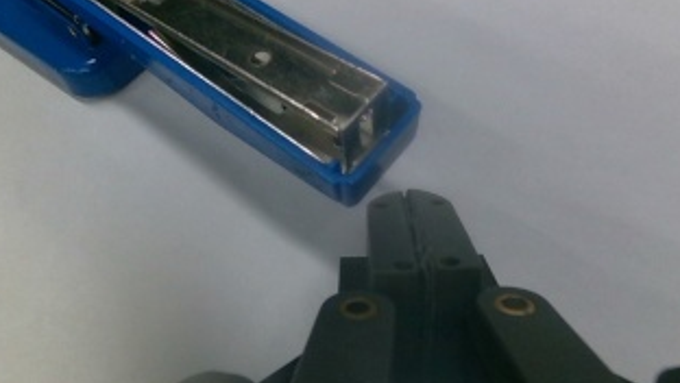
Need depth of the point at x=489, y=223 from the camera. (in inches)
4.5 in
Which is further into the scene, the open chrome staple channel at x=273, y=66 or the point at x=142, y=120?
the point at x=142, y=120
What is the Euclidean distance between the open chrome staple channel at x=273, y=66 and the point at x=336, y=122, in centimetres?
1.9 cm
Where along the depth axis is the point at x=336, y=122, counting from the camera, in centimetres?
8.7 cm
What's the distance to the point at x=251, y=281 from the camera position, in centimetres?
11.1 cm
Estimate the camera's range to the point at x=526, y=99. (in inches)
5.1 in
